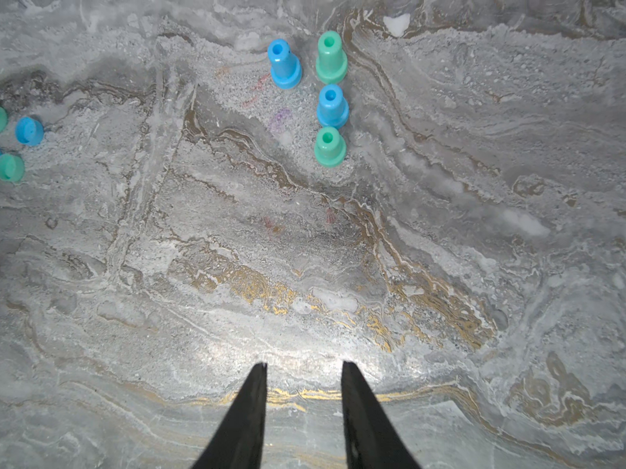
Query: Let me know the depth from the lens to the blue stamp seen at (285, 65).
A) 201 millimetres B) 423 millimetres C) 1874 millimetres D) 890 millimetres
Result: A
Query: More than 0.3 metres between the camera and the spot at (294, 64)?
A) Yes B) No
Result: B
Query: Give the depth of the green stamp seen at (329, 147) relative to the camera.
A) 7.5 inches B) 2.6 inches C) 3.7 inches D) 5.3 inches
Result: A
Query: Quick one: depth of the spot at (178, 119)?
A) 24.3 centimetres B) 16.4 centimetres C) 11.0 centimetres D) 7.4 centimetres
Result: A
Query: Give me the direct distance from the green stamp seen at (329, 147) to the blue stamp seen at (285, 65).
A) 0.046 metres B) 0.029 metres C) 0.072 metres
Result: C
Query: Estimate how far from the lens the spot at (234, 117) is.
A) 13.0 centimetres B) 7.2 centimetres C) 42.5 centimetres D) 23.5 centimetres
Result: D
